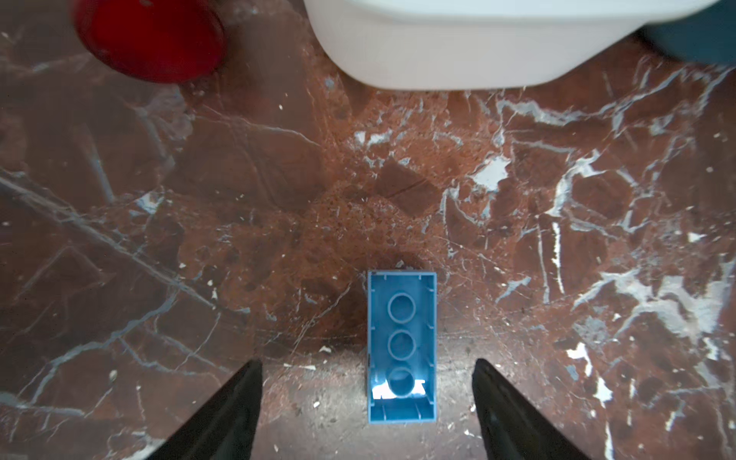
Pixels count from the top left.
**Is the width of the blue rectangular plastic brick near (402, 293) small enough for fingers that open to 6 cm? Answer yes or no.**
yes

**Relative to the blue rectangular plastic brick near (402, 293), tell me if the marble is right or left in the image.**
left

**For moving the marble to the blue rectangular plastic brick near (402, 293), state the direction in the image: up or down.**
down

